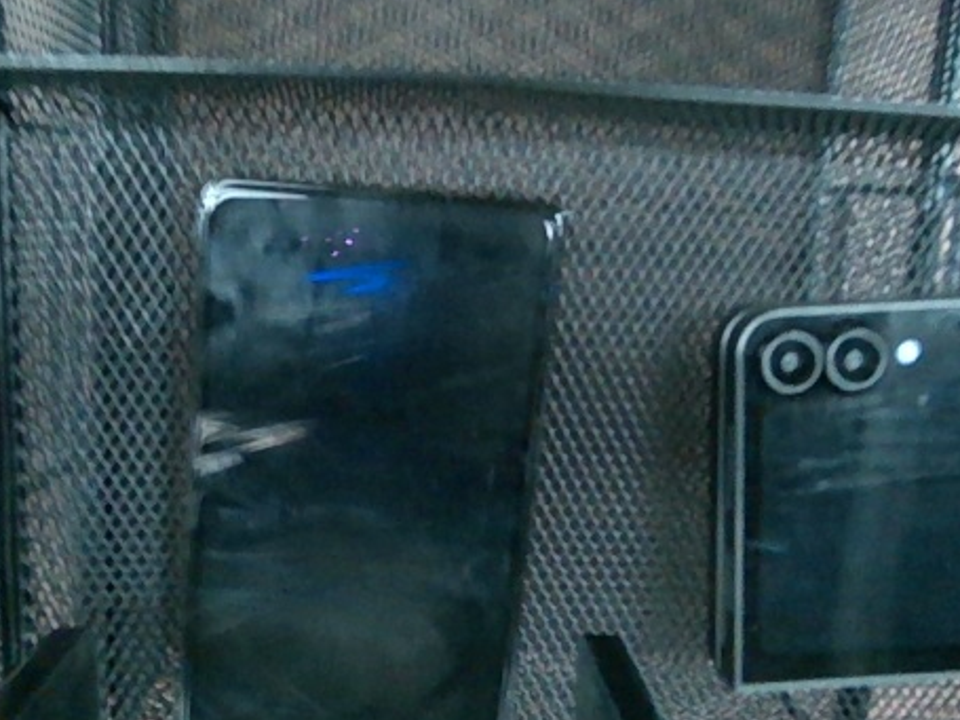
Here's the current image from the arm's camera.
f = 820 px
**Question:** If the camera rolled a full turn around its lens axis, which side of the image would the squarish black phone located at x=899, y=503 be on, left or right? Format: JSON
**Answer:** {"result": "right"}

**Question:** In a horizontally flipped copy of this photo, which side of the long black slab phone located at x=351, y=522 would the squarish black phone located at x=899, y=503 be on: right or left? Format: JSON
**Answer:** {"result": "left"}

